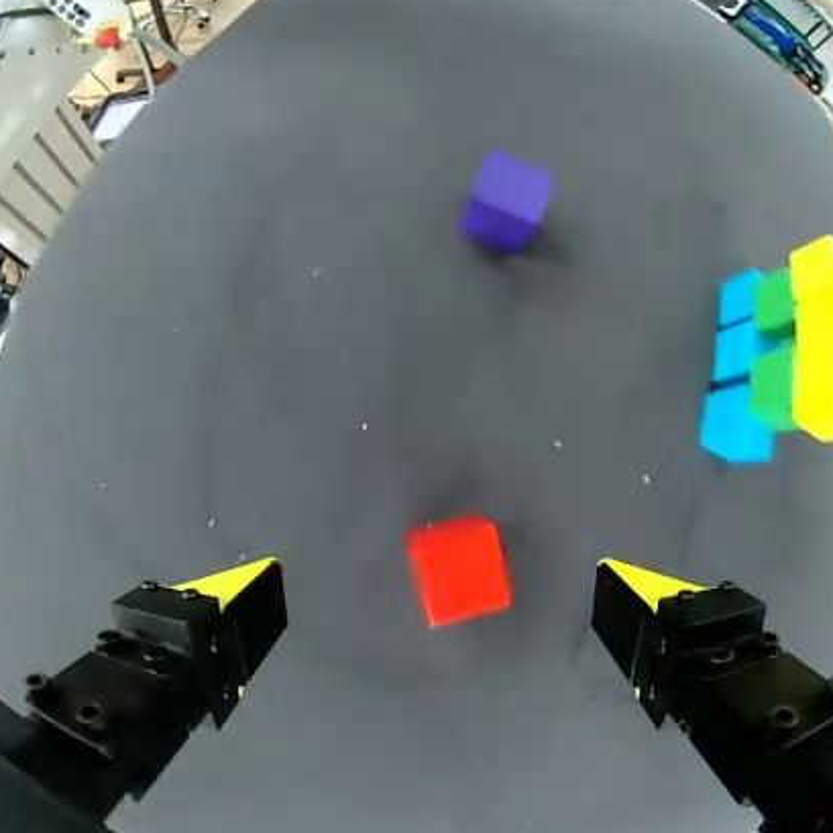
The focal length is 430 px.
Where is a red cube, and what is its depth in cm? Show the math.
Position in the image: (457, 569)
Edge pixels: (414, 579), (506, 561)
Size in pixels = sqrt((506 - 414)^2 + (579 - 561)^2) = 94 px
Real size: about 3.1 cm
Distance = focal length * real size / size in pixels = 430 * 3.1 / 94 = 14.2 cm
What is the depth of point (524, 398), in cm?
18.0
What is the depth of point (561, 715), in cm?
16.5
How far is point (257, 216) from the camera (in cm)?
16.9
